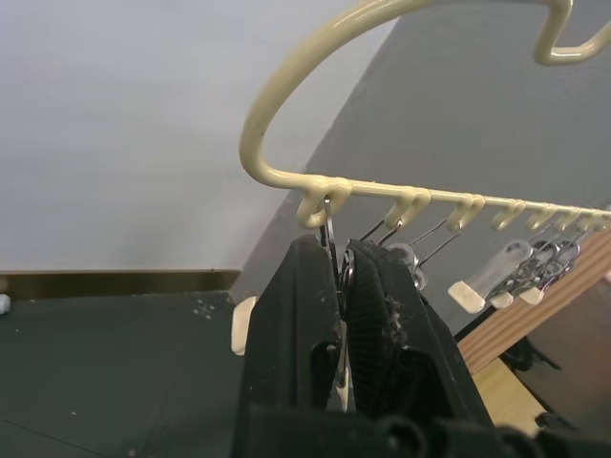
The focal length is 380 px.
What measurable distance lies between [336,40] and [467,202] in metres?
0.093

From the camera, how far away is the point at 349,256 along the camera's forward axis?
8.9cm

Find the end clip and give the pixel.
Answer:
(331,250)

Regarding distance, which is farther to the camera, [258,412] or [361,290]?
[361,290]

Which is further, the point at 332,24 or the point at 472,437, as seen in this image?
the point at 332,24

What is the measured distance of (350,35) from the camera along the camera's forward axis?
0.078 metres

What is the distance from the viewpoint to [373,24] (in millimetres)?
79

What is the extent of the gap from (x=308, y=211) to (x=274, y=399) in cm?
5.3

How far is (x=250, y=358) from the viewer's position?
65 millimetres

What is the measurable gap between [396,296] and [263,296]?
26 mm

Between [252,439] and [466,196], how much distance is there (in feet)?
0.408

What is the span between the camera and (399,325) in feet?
0.217

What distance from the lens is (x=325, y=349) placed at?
63 mm

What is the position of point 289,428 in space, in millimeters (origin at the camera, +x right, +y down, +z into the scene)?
(-2, 28, 52)

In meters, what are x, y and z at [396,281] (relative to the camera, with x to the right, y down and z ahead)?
(0.018, 0.010, 0.076)

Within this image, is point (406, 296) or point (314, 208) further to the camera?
point (314, 208)

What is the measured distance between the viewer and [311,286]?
73 millimetres

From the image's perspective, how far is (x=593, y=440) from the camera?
0.187 feet
